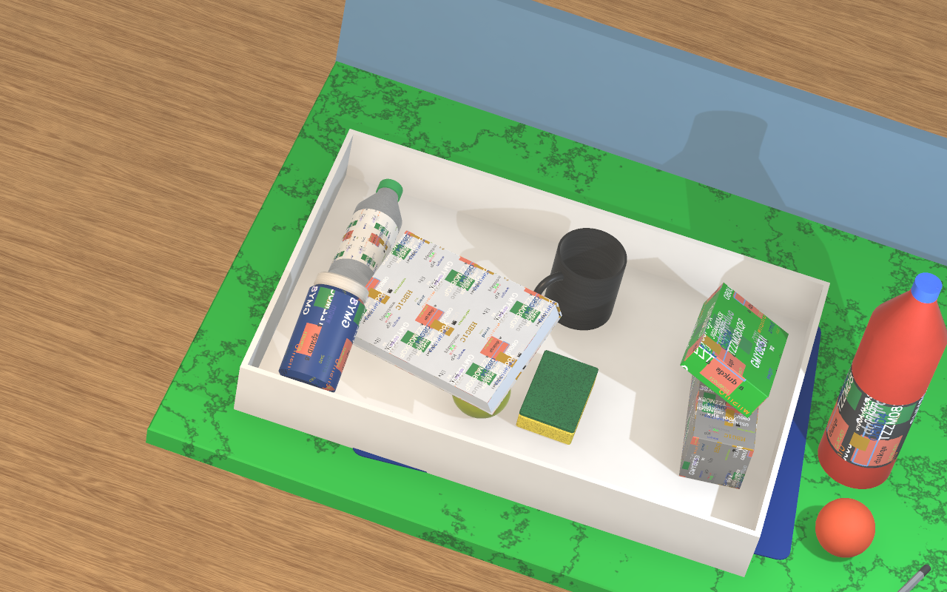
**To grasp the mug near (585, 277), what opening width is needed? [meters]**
The physical width of the mug near (585, 277) comes out to 0.08 m.

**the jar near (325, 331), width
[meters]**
The real width of the jar near (325, 331) is roughly 0.07 m.

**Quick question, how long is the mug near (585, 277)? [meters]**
End to end, the mug near (585, 277) spans about 0.12 m.

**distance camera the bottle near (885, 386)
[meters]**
Looking through the camera, the bottle near (885, 386) is about 3.14 m away.

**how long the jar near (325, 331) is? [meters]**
The overall length of the jar near (325, 331) works out to 0.13 m.

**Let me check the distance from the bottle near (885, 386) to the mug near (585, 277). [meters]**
The 3D distance between the bottle near (885, 386) and the mug near (585, 277) comes to 0.38 m.

